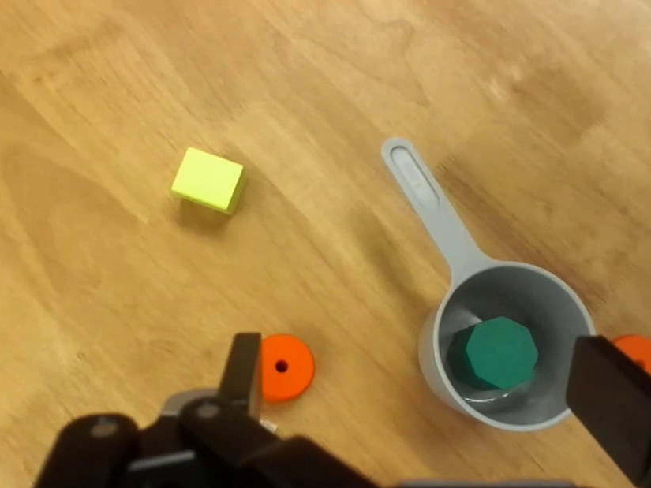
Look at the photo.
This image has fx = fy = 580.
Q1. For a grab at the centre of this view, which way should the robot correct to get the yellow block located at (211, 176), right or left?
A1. left

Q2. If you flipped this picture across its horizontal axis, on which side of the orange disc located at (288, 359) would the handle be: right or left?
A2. right

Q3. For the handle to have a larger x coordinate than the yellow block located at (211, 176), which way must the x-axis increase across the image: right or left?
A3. right

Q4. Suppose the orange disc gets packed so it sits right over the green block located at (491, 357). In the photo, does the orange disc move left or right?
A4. right

